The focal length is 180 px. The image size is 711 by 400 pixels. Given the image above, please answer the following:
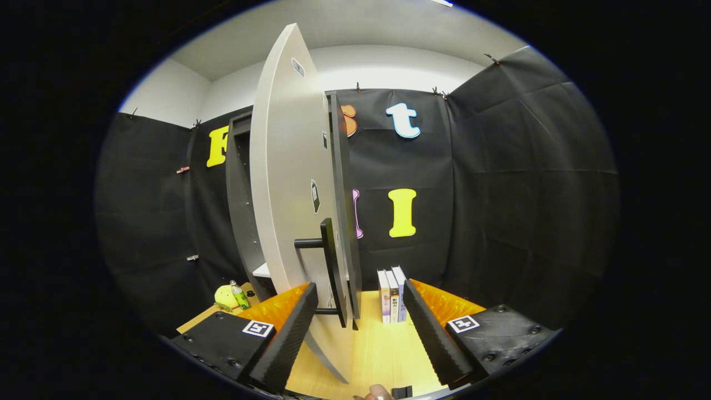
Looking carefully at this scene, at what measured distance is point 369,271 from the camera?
104.4 cm

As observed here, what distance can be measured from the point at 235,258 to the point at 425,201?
1.230 metres

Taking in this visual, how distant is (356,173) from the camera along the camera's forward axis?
3.180ft

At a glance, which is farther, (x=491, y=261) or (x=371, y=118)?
(x=371, y=118)

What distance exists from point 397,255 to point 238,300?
930 mm

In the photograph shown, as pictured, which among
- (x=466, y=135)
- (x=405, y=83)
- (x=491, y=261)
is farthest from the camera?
(x=405, y=83)

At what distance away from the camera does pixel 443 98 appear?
88.2 cm

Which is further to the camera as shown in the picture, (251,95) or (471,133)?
(251,95)

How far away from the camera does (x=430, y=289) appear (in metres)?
0.115

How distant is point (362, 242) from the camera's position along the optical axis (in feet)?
3.342

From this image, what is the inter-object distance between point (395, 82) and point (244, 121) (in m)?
0.995

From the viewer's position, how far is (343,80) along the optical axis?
35.86 inches

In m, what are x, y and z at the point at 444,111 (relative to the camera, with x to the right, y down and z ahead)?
(0.531, -0.684, 0.900)

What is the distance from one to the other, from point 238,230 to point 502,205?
1.064m

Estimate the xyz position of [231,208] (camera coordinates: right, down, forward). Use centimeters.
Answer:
(-41.3, 0.3, 48.1)

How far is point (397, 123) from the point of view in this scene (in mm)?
938

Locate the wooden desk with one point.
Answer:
(383, 350)

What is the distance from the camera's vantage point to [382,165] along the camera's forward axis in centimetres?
97.0
